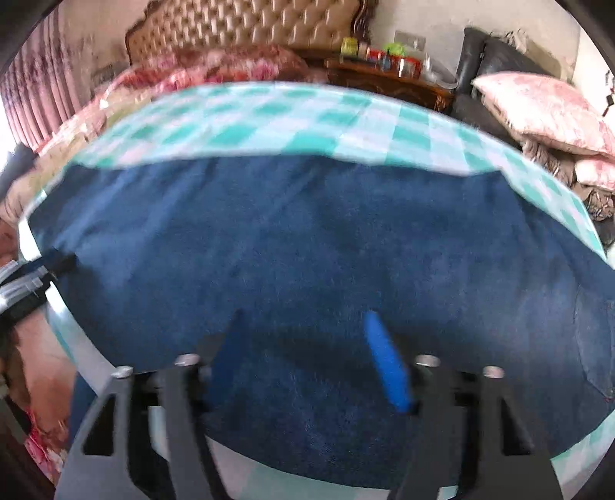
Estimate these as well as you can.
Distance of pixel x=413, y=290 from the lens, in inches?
5.3 inches

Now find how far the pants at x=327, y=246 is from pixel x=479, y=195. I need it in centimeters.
16.6 centimeters

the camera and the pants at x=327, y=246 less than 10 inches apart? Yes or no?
yes

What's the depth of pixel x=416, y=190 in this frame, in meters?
0.185 meters

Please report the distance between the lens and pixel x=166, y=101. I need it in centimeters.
43.6 centimeters

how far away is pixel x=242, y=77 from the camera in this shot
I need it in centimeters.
68.2 centimeters

